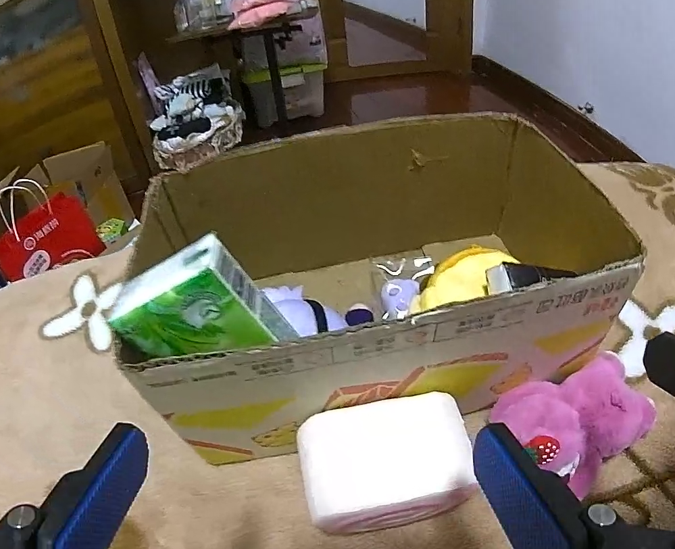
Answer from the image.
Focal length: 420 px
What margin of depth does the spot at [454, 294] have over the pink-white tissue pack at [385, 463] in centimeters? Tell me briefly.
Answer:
5.9cm.
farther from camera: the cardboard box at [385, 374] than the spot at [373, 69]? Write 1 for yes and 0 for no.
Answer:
0
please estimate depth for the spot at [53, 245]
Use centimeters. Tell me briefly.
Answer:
Around 74.5cm.
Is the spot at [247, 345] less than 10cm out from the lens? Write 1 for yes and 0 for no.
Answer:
0
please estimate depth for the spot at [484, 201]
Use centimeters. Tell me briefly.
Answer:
30.0cm from the camera.
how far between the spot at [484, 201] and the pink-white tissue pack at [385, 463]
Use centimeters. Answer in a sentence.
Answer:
My estimate is 21.2cm.
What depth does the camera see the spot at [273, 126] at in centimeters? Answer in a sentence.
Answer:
I'd say 141.8cm.
